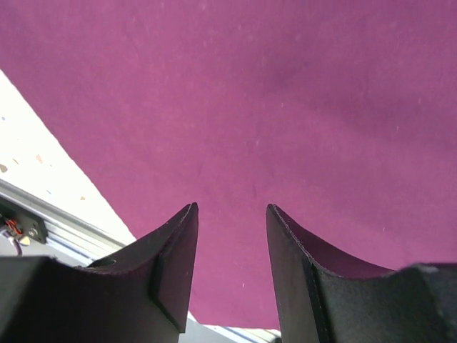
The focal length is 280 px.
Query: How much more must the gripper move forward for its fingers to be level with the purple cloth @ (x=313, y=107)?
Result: About 7.8 centimetres
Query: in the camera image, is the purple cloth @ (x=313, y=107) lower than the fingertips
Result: No
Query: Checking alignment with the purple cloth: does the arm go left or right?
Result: Right
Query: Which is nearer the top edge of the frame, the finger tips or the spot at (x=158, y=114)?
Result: The spot at (x=158, y=114)
